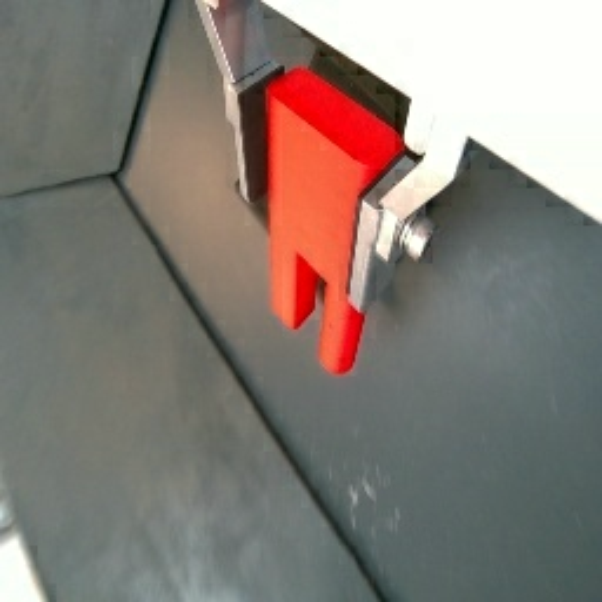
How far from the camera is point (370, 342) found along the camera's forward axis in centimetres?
27.9

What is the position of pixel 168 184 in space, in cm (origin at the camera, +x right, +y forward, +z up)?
(-13.1, 38.3, 9.1)

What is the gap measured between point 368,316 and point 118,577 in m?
0.258

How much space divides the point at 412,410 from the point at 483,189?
0.123m

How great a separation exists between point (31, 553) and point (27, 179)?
297 millimetres

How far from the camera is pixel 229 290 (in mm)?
352

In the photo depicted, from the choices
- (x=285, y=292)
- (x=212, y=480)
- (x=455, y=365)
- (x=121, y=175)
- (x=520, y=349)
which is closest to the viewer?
(x=285, y=292)

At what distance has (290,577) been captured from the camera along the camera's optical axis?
0.294 meters

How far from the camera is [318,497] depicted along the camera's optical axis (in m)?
0.321

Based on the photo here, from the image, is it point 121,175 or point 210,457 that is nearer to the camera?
point 210,457

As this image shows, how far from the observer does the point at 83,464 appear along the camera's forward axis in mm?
327

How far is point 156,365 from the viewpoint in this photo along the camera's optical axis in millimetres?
353

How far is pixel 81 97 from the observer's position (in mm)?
379

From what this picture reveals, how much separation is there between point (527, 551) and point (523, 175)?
0.179m

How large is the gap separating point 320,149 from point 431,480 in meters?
0.217

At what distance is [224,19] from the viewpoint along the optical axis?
0.115 m

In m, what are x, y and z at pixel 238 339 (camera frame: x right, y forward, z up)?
(-0.053, 0.352, -0.028)

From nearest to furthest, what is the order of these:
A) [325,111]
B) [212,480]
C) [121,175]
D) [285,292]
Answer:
[325,111] < [285,292] < [212,480] < [121,175]

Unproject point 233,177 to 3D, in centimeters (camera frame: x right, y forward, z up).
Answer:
(-5.5, 33.4, 8.4)

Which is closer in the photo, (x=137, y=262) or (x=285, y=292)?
(x=285, y=292)

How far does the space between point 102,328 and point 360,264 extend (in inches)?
13.05

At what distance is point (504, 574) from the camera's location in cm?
24.4

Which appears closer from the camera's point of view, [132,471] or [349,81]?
[349,81]
